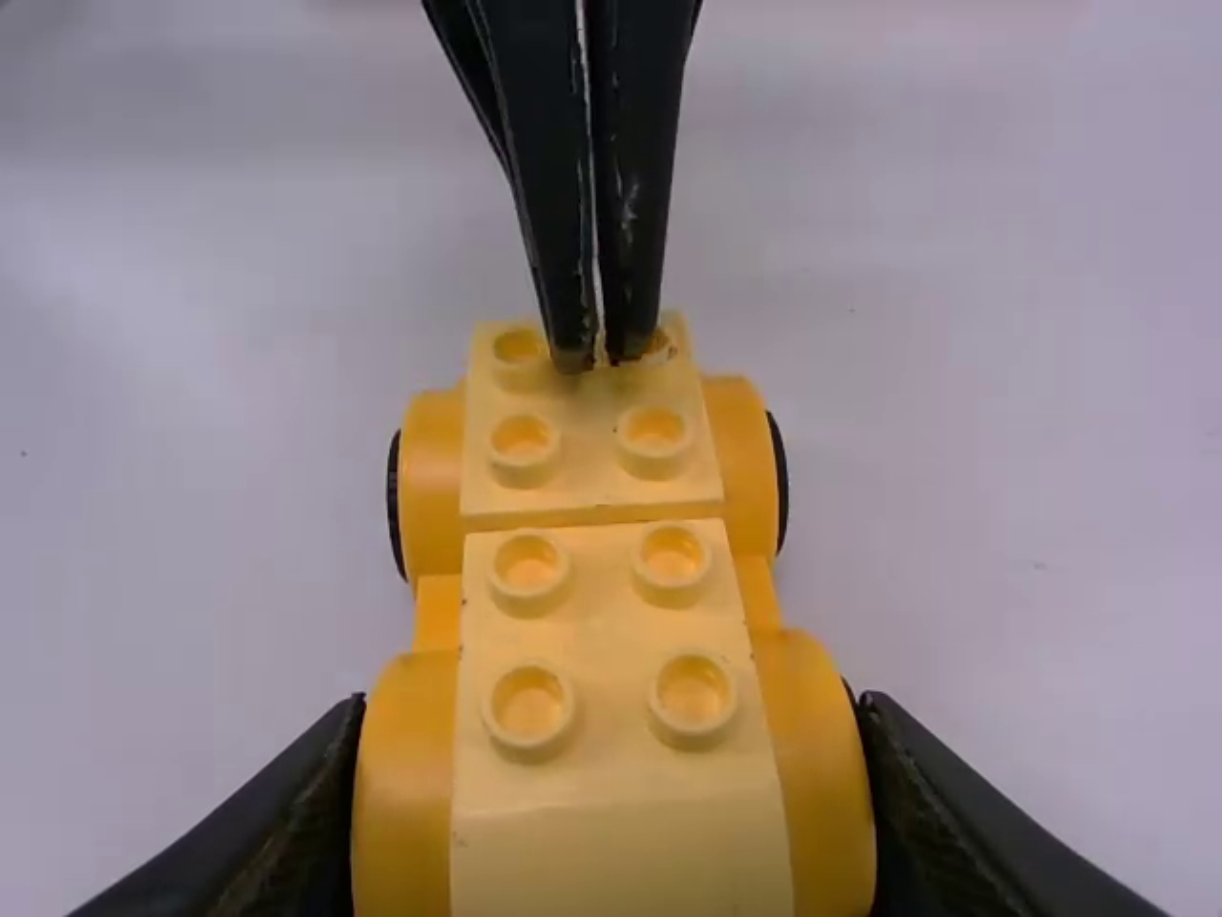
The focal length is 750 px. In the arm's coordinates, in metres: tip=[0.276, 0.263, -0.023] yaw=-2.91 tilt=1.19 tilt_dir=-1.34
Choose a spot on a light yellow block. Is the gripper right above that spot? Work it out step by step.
Light yellow block: pixel (617, 788)
Where the gripper would land: (618, 741)
Offset right in the picture ≈ 0.000 m
Offset up in the picture ≈ -0.011 m
Picture right, in the arm's axes = (cos(yaw), sin(yaw)) = (cos(-2.91), sin(-2.91)) = (-0.973, -0.230)
Picture up, in the arm's axes = (-sin(yaw), cos(yaw)) = (0.230, -0.973)
Move = offset right · picture right + offset up · picture up = 0.000 · (-0.973, -0.230) + (-0.011) · (0.230, -0.973) = (-0.003, 0.011) m
Goal = tip + move = (0.276, 0.263) + (-0.003, 0.011) = (0.273, 0.274) m
Distance to move = √((-0.003)² + 0.011²) = 0.011 m
Lined up (within 0.02 m)? 0.011 < 0.02, so yes
